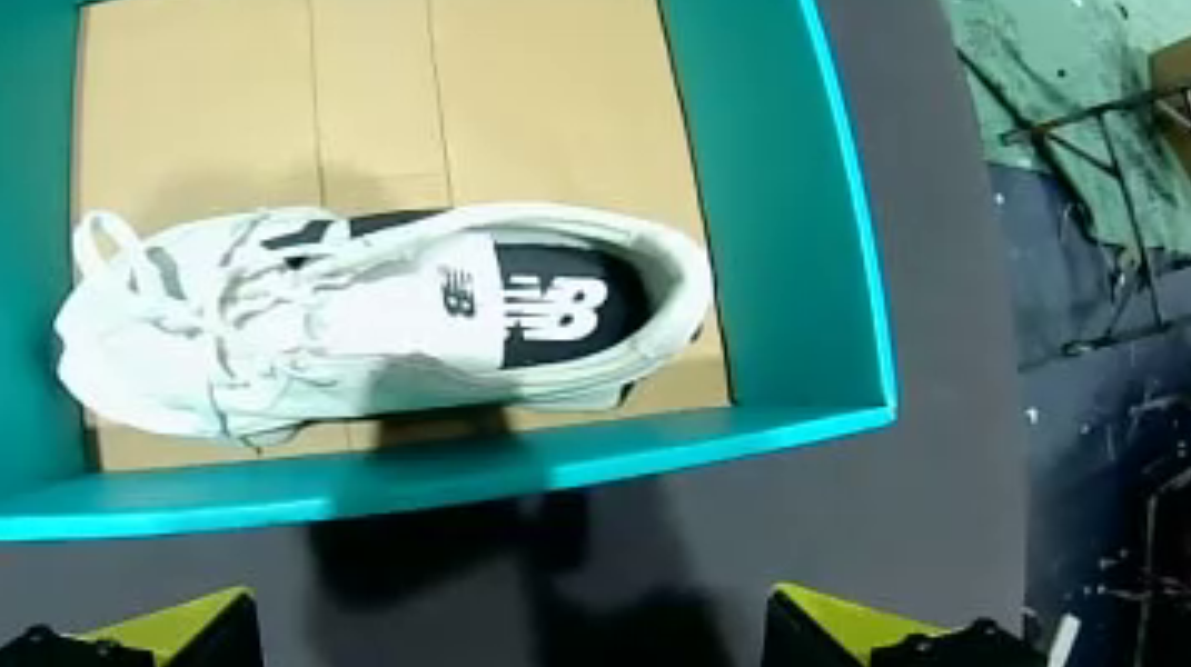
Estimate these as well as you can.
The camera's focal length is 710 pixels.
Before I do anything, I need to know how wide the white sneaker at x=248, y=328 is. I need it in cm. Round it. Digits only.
7
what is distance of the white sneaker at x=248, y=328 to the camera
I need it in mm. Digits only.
261
